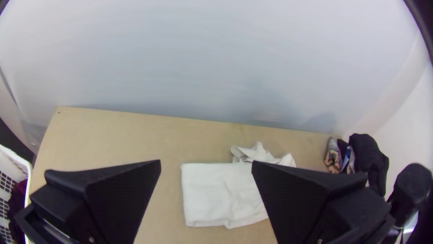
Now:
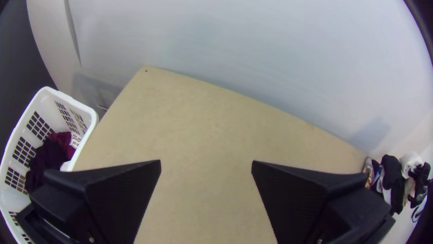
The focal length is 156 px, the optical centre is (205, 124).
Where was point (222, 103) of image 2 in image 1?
[121, 130]
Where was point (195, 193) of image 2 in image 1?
hidden
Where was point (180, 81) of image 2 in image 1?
[84, 116]
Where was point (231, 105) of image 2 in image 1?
[130, 129]
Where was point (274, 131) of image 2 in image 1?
[183, 147]
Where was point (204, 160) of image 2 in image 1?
hidden
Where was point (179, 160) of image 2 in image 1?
hidden
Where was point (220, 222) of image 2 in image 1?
out of view
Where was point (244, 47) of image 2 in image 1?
[124, 64]
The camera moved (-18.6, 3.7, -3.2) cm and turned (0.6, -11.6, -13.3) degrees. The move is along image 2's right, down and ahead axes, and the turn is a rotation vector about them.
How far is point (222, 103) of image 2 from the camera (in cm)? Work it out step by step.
Same point in image 1: (121, 130)
Lens distortion: too large to triangulate
Depth by eye: about 42.9 cm
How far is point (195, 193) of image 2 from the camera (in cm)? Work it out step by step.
Same point in image 1: hidden, so can't triangulate
Depth by eye: about 29.0 cm
